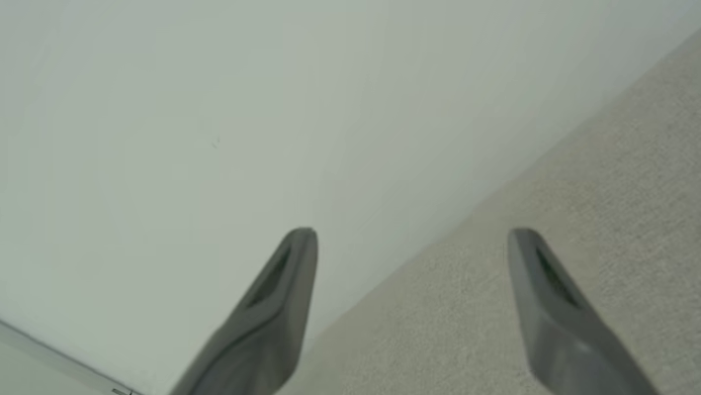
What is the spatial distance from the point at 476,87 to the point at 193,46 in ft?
1.199

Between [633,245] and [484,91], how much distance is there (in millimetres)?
382

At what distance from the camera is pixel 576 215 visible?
1.028 feet

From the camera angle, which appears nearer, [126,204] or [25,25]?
[25,25]

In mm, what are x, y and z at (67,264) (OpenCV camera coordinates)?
(-505, 121, 913)

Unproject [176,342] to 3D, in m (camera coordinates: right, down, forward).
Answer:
(-0.341, 0.285, 0.980)

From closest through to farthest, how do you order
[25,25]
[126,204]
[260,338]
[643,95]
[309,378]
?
1. [260,338]
2. [643,95]
3. [309,378]
4. [25,25]
5. [126,204]

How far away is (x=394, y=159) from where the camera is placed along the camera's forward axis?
26.64 inches

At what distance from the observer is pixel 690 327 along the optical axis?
19.7 cm

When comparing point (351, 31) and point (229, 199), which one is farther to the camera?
point (229, 199)

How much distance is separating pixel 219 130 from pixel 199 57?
10.1 centimetres

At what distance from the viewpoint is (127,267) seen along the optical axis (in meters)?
0.888

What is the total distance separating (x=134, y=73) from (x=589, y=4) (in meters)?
0.584

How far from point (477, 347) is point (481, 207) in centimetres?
17.5

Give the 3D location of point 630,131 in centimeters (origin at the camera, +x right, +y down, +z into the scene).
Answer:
(20.4, -4.9, 33.2)

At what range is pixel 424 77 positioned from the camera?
0.608m

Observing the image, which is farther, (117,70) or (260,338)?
(117,70)

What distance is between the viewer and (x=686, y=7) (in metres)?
0.504

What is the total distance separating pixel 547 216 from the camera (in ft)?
1.130

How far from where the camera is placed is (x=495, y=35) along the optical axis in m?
0.564

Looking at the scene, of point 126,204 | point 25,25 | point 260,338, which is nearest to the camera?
point 260,338

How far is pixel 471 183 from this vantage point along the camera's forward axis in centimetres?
67.2

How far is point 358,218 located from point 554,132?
309 millimetres
